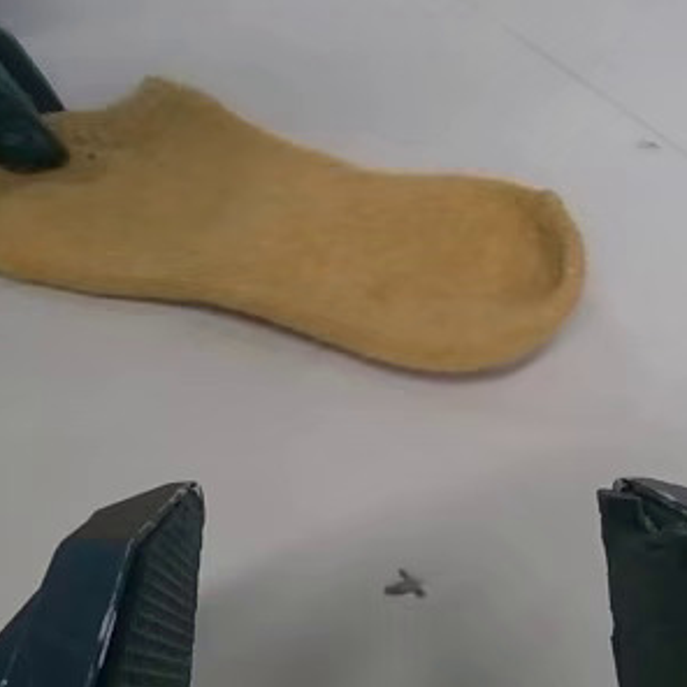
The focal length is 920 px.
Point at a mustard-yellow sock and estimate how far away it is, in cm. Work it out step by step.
Location: (439, 275)
Opposite edges: (56, 171), (579, 291)
Span in the image = √((579 − 56)² + (291 − 171)²) = 537 px
Actual span ≈ 14.7 cm
Depth = focal length × actual span / span in the image = 920 × 14.7 / 537 = 25.2 cm
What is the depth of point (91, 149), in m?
0.260
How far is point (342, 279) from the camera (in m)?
0.242
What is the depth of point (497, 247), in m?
0.262
